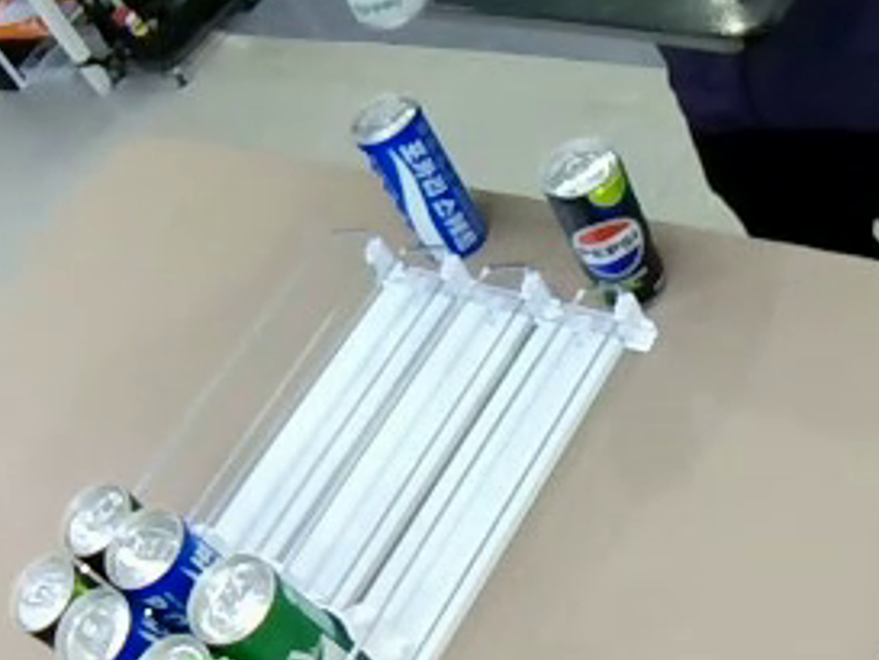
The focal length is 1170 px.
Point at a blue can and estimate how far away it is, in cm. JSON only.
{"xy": [391, 127], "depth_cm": 79.2}
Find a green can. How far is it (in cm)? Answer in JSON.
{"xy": [249, 616], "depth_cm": 54.8}
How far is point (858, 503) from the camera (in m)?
0.637
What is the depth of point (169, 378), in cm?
90.2
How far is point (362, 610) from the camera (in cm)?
69.2
